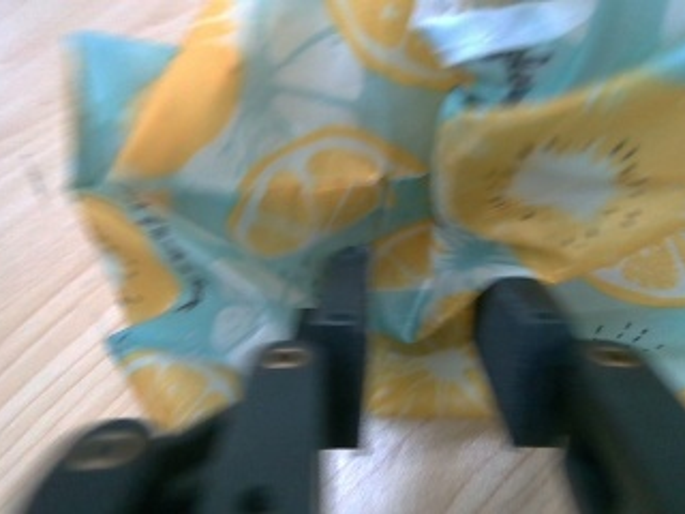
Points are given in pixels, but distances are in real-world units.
The spot at (367, 187) and the spot at (555, 375): distance? Answer: 2.2 in
How far does the camera sit from the spot at (240, 433)? Answer: 2.2 in
Guess how far the spot at (422, 444) is from the lens. Answer: 4.5 in
Need depth of the spot at (472, 487) from the camera. Answer: 4.4 in
Judging from the image, how far is the spot at (422, 444) from the spot at (114, 200)? Answer: 3.5 in
Is the spot at (367, 187) less than 2 in away from where the picture was taken? Return a boolean. Answer: false
Which one's further back, the spot at (555, 375) or the spot at (619, 294)? Answer: the spot at (619, 294)
please estimate depth for the spot at (114, 200) Answer: 3.8 in
